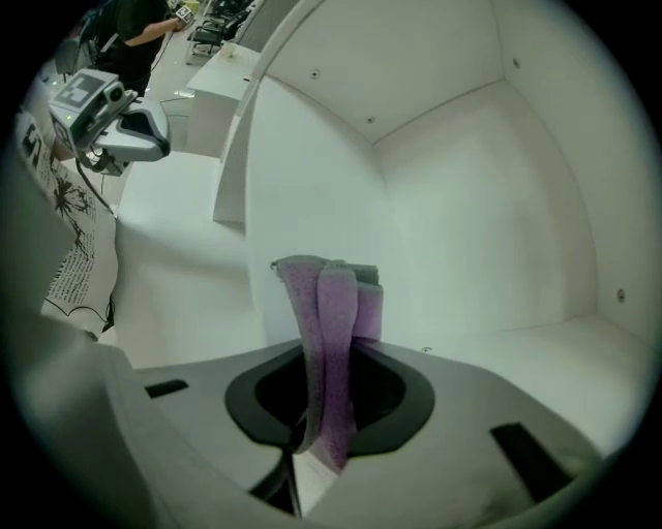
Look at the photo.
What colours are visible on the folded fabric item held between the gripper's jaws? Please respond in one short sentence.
The folded fabric item is purple and grey.

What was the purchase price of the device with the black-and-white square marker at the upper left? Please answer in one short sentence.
The purchase price of the device cannot be determined from the photo.

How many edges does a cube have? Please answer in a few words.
Twelve edges.

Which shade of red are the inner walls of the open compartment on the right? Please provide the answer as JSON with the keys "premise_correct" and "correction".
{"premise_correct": false, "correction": "The inner walls of the compartment are white, not red."}

Looking at this photo, is the white shelf seen at x=208, y=301 farther from the camera than the cloth seen at x=331, y=294? Reply YES or NO.
YES

